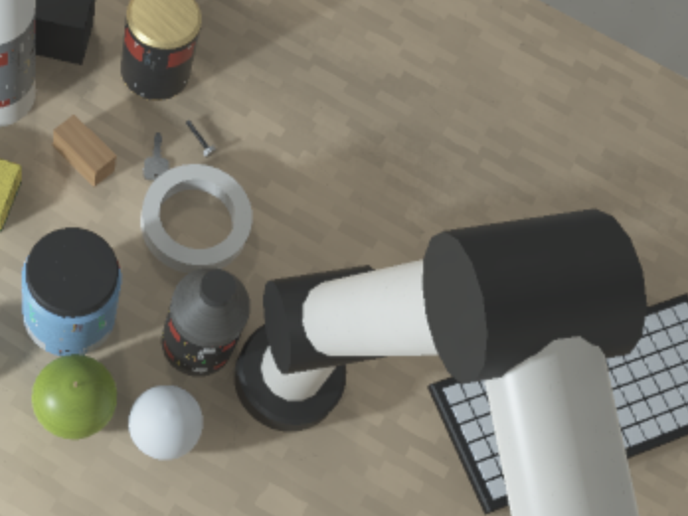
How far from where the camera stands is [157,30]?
44.43 inches

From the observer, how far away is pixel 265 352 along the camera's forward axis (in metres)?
1.097

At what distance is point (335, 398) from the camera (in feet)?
3.638

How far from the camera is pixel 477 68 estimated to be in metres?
1.331

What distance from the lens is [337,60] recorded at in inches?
50.92

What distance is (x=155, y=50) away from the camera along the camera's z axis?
113.1 centimetres

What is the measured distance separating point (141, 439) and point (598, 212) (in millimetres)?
547

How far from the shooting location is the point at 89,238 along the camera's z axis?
1.022 m

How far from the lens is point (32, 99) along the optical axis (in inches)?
46.42

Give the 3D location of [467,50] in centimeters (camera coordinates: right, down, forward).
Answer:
(13.7, -23.2, 133.7)

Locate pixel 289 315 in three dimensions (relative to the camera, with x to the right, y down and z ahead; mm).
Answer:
(-43, 45, 936)

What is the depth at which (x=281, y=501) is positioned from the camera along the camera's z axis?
1.096 meters

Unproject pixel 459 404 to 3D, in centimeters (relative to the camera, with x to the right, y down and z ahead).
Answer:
(10.9, 14.0, 115.8)
